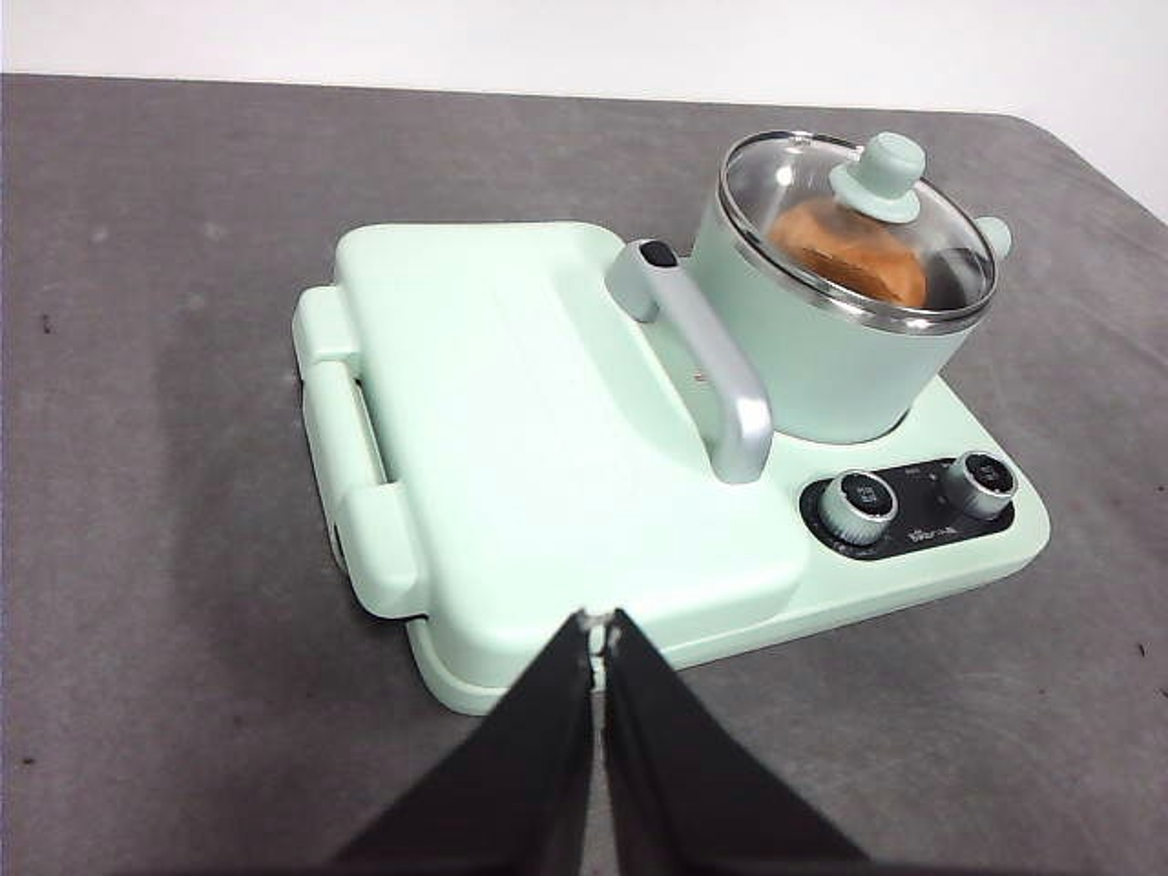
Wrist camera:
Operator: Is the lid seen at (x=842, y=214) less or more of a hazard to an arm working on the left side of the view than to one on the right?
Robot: less
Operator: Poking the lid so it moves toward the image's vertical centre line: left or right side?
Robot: right
